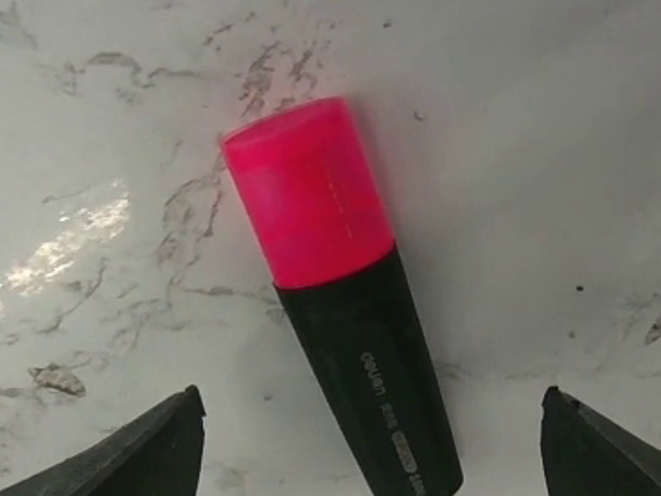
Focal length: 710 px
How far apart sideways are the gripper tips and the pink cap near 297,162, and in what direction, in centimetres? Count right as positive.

-1.4

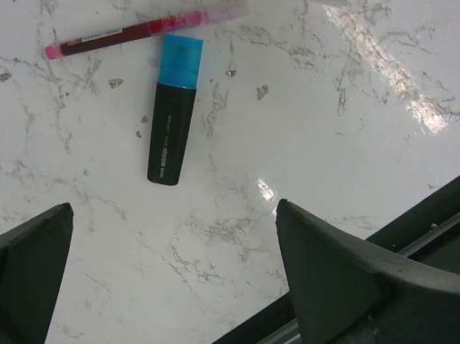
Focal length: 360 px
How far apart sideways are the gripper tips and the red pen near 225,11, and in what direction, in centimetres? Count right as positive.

3.2

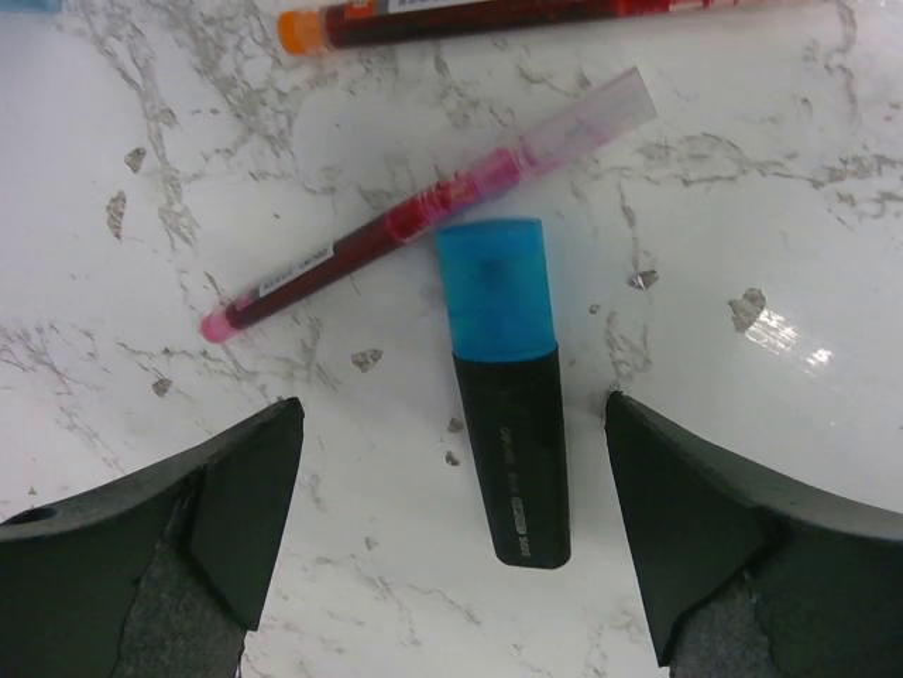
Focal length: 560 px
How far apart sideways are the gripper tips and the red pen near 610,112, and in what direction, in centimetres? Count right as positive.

3.5

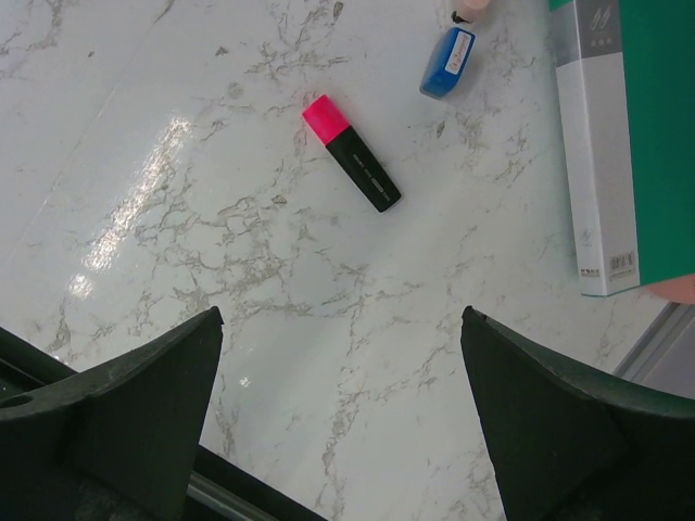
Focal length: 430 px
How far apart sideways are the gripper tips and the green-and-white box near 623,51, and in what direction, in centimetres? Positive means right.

21.7

